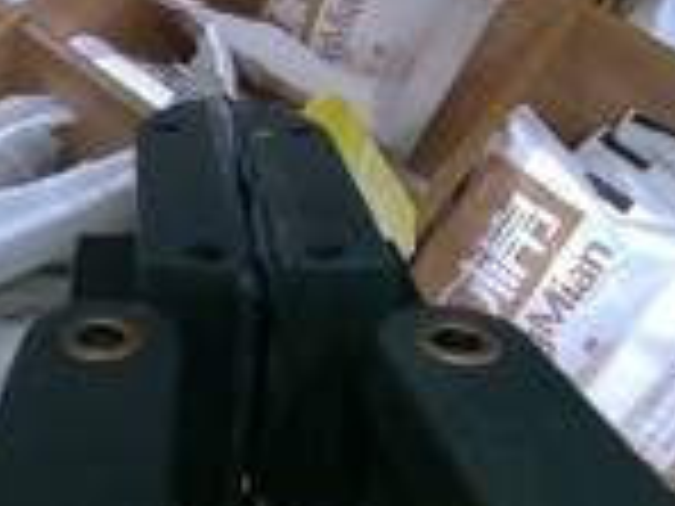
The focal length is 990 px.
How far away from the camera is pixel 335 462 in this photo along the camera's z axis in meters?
0.088

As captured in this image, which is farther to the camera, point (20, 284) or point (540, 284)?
point (540, 284)

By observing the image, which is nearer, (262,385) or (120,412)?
(120,412)

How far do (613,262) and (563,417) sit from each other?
115 mm

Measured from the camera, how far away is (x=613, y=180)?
19.4 centimetres

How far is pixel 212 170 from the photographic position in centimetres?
9.9

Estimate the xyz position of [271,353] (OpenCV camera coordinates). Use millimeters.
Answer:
(-6, 8, 86)

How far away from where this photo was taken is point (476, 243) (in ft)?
0.590

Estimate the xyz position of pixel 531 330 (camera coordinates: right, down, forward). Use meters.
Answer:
(0.032, 0.013, 0.181)

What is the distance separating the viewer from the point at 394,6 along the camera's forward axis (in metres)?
0.192

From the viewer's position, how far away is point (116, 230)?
0.151 metres

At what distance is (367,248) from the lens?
8.7 cm

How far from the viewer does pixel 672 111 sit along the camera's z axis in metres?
0.186

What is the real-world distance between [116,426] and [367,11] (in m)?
0.144

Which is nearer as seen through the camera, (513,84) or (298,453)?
(298,453)

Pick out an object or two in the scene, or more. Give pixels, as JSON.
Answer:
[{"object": "yellow tag", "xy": [362, 175]}]

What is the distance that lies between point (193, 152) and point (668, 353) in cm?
11.0
